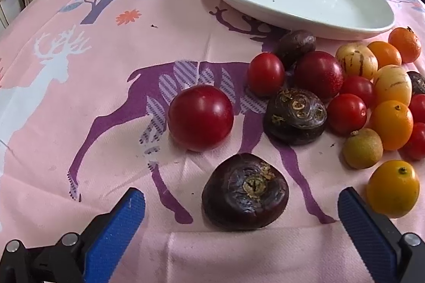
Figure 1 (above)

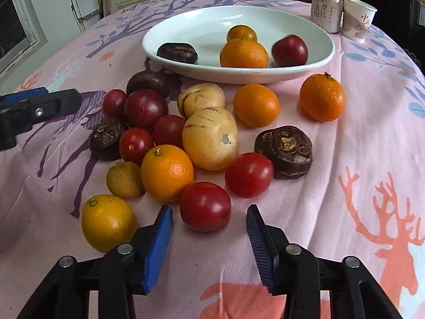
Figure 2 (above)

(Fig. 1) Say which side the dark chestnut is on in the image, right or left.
Right
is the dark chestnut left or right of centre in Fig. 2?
Right
